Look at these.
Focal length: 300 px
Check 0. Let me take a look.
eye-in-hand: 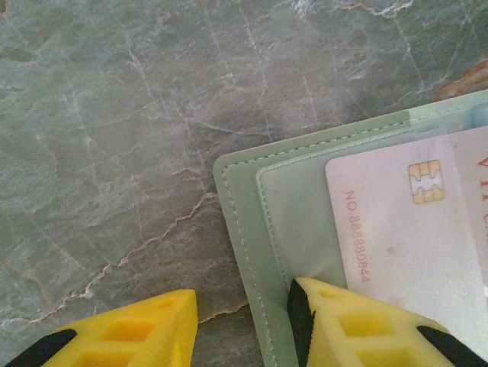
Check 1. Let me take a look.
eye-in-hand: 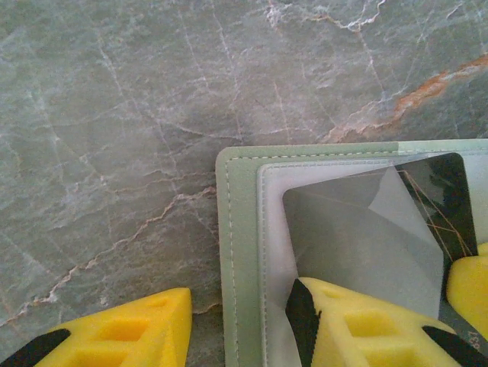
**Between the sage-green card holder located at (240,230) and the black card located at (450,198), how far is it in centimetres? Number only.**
6.4

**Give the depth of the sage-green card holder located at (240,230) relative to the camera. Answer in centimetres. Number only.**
9.2

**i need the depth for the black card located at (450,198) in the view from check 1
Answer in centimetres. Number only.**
9.0

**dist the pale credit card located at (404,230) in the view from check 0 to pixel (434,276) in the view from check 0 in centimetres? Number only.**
1.7

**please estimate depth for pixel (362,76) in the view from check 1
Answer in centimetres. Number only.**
9.5

